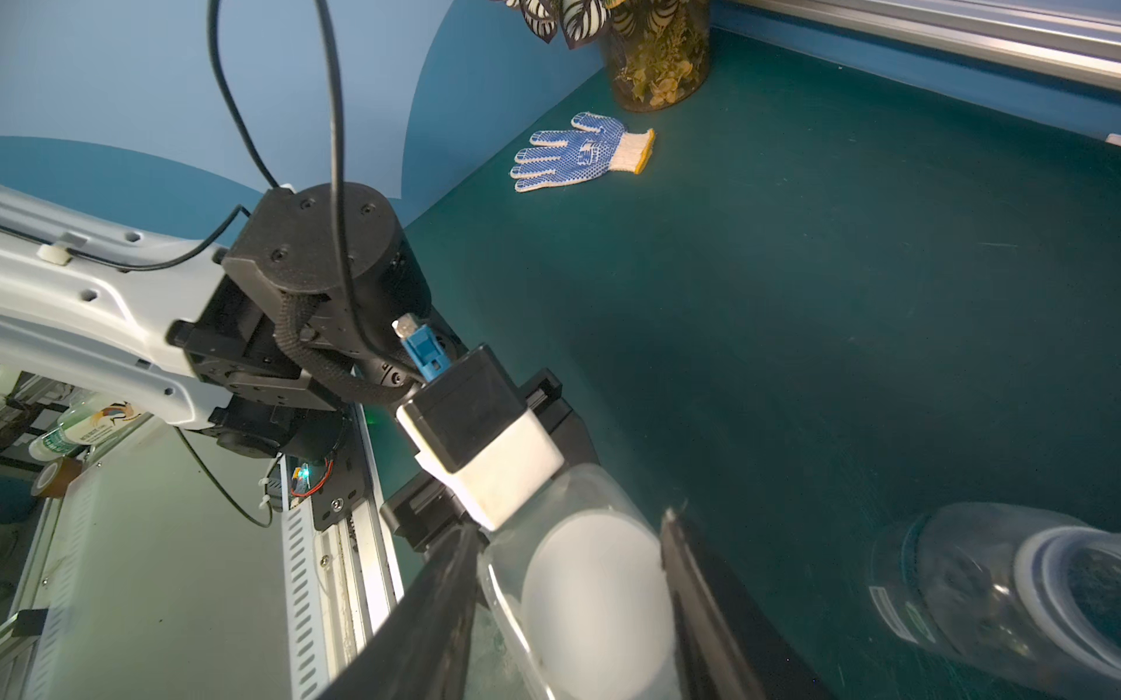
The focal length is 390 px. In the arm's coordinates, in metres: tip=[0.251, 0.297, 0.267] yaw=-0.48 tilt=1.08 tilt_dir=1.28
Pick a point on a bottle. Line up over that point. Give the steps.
Bottle: pixel (994, 581)
Where the gripper would land: (563, 551)
Error right in the picture ≈ 0.134 m
Error up in the picture ≈ -0.001 m
Picture right, in the arm's axes = (cos(yaw), sin(yaw)) = (cos(-0.48), sin(-0.48)) = (0.887, -0.462)
Picture up, in the arm's axes = (-sin(yaw), cos(yaw)) = (0.462, 0.887)
Move = error right × picture right + error up × picture up = 0.134 × (0.887, -0.462) + (-0.001) × (0.462, 0.887) = (0.118, -0.063) m
New position = tip + move = (0.251, 0.297) + (0.118, -0.063) = (0.369, 0.234) m
Distance to move = √(0.118² + (-0.063)²) = 0.134 m
Lined up before moving (within 0.02 m)? 0.134 ≥ 0.02, so no
